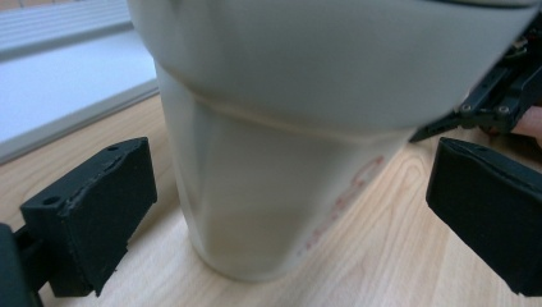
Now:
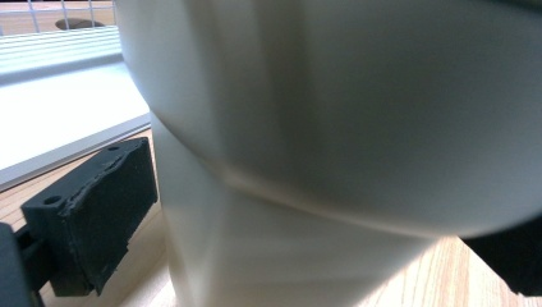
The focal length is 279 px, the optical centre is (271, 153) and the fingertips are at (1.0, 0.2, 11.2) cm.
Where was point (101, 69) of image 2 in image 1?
[96, 42]
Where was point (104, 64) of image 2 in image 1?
[98, 38]
